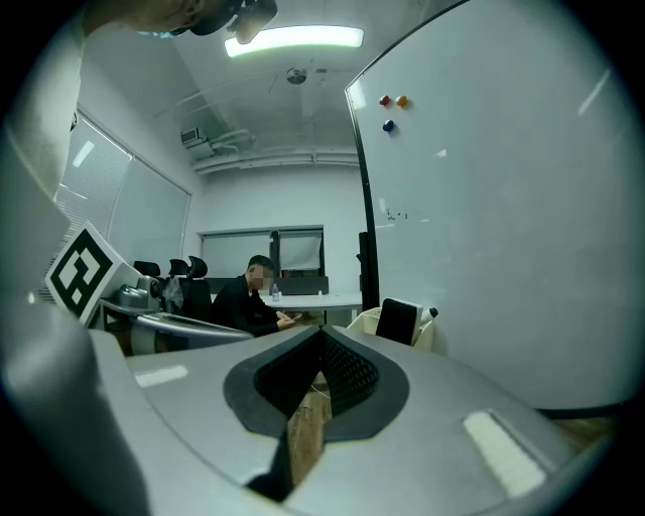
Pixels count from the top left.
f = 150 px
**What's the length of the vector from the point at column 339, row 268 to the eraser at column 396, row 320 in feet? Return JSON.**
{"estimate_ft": 6.6}

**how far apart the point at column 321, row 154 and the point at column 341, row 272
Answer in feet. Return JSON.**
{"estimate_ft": 5.8}

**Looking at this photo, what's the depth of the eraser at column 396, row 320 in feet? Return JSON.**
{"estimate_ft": 0.6}

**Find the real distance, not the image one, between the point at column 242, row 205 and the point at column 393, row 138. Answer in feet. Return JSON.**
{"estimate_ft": 8.0}

